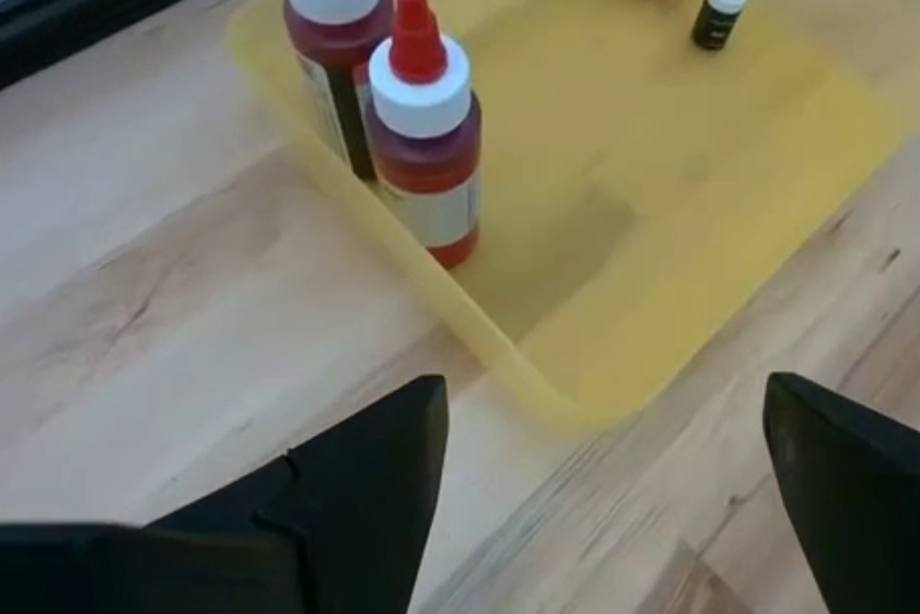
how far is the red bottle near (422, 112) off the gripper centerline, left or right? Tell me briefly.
Something like 0.044 metres left.
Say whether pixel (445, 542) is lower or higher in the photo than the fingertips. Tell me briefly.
Pixel (445, 542) is lower in the photo.
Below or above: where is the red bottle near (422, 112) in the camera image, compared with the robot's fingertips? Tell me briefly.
In the camera image, the red bottle near (422, 112) is above the robot's fingertips.
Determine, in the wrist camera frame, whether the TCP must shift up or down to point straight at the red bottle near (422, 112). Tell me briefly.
Up.
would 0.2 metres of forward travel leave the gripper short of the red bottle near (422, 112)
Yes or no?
no
